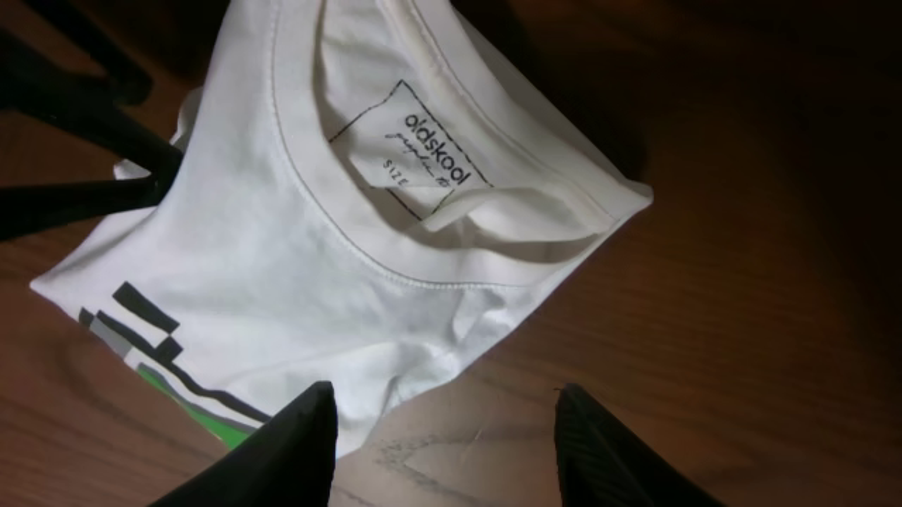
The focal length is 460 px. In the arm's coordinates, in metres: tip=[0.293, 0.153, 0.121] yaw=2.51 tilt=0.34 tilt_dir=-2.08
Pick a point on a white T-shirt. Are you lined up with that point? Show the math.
White T-shirt: pixel (392, 199)
Where the gripper would land: (457, 315)
Offset right in the picture ≈ -0.023 m
Offset up in the picture ≈ 0.047 m
Picture right, in the arm's axes = (cos(yaw), sin(yaw)) = (cos(2.51), sin(2.51)) = (-0.807, 0.590)
Picture up, in the arm's axes = (-sin(yaw), cos(yaw)) = (-0.590, -0.807)
Move = offset right × picture right + offset up × picture up = -0.023 × (-0.807, 0.590) + 0.047 × (-0.590, -0.807) = (-0.009, -0.051) m
Target = tip + move = (0.293, 0.153) + (-0.009, -0.051) = (0.284, 0.102) m
Distance to move = √((-0.009)² + (-0.051)²) = 0.052 m
Lined up (within 0.02 m)? 0.052 ≥ 0.02, so no
